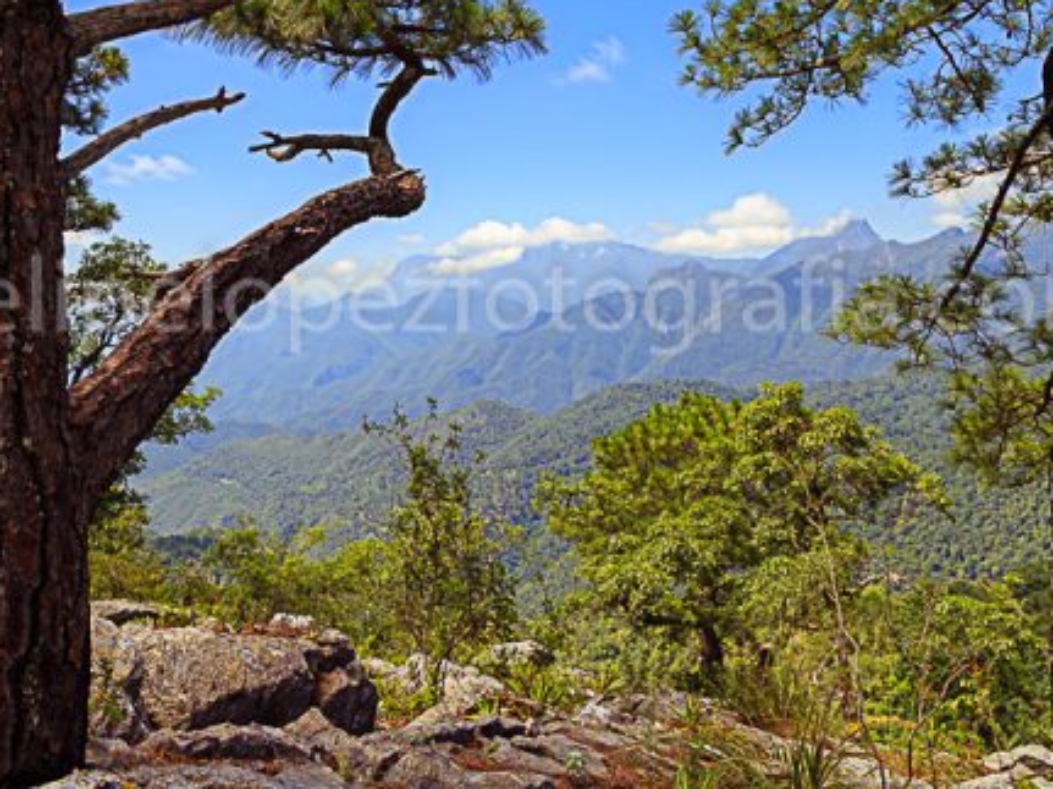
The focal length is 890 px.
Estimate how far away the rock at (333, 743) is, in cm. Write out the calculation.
Edge pixels: (293, 720), (369, 772)
Physical size ~ 31.7 cm
Apparent size = sqrt((369 - 293)**2 + (772 - 720)**2) = 92 px
Distance = focal length * physical size / apparent size = 890 * 31.7 / 92 = 306.7 cm
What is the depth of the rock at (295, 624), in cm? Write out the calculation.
Edge pixels: (268, 622), (314, 626)
Physical size ~ 27.1 cm
Apparent size = sqrt((314 - 268)**2 + (626 - 622)**2) = 46 px
Distance = focal length * physical size / apparent size = 890 * 27.1 / 46 = 524.3 cm
